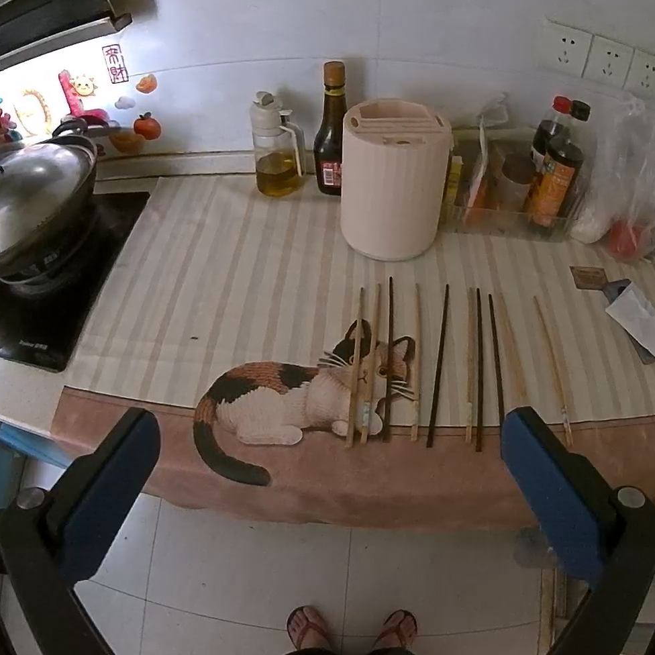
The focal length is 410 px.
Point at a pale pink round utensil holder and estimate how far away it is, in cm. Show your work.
Location: (394, 180)
Edges: (341, 177), (445, 182)
Size in the image = sqrt((445 - 341)**2 + (182 - 177)**2) = 104 px
Physical size ~ 14.2 cm
Depth = focal length * physical size / size in the image = 410 * 14.2 / 104 = 56.0 cm
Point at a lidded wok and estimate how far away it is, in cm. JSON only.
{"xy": [19, 210], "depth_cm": 51.4}
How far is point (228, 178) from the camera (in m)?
0.765
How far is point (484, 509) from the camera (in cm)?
44.1
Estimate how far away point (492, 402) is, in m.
0.487
